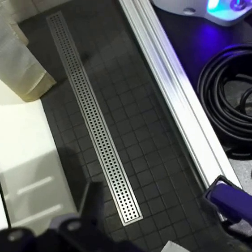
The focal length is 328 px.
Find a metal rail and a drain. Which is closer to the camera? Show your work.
Metal rail: at (175, 84), depth ~ 32.7 cm
Drain: at (97, 121), depth ~ 120.6 cm
Comparison: 32.7 < 120.6
Answer: metal rail
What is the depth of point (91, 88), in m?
1.241
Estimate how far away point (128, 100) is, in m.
1.212
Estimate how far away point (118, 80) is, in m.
1.235
